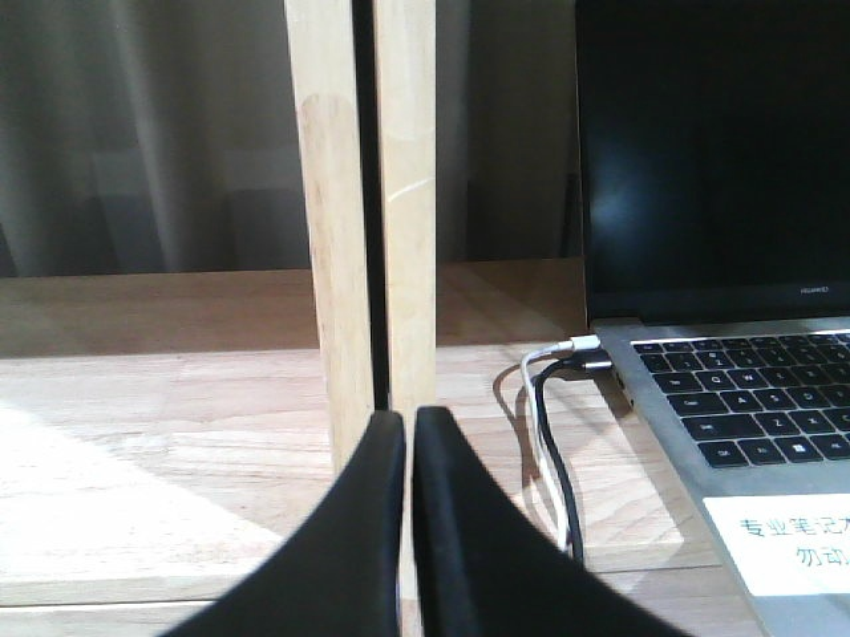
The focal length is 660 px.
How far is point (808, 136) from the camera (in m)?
0.437
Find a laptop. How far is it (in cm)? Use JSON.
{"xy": [715, 102], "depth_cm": 43.1}
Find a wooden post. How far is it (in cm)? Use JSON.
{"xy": [316, 25], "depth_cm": 17.7}
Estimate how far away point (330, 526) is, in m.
0.079
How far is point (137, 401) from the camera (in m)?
0.398
